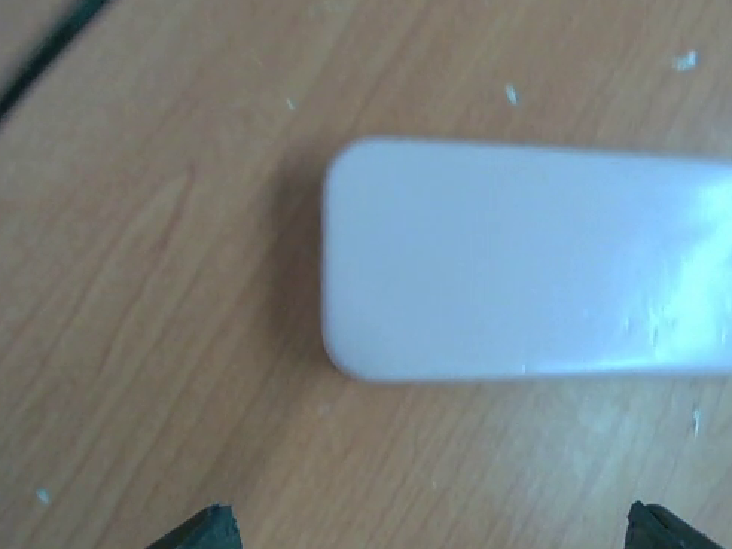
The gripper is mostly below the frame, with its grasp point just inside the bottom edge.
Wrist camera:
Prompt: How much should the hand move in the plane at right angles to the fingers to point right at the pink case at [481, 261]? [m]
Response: Getting the TCP in line with the pink case takes 0.013 meters right and 0.020 meters up.

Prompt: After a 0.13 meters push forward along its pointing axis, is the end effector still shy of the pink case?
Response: No

